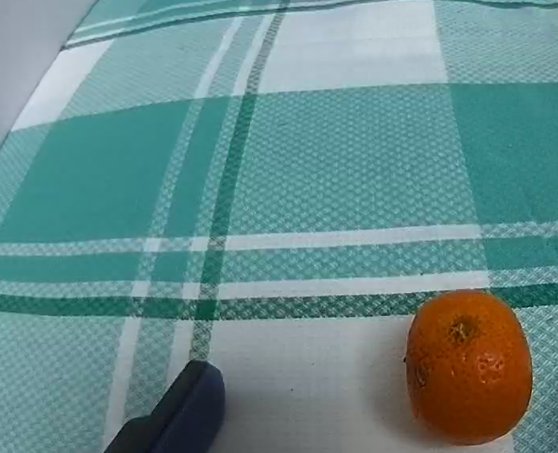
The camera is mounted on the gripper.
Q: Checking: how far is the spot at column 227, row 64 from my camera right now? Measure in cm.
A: The depth is 21.7 cm.
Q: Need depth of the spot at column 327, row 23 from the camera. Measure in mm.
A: 227 mm, roughly.
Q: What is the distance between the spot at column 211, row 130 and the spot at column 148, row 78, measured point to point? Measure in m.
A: I'd say 0.062 m.
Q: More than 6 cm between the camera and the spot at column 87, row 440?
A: Yes.
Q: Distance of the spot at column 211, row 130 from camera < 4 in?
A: No.
